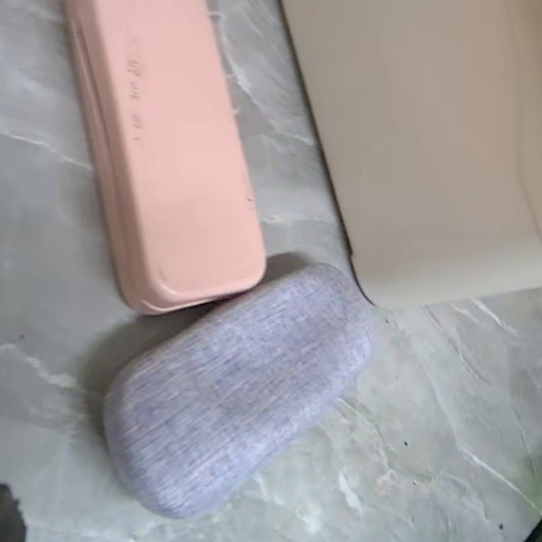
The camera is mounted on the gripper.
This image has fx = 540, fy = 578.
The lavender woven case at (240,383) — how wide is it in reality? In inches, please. 2.4 in
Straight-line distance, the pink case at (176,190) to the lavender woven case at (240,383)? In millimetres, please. 83 mm
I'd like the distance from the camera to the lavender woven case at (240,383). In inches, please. 9.0 in
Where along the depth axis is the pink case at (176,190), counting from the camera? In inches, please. 9.3 in
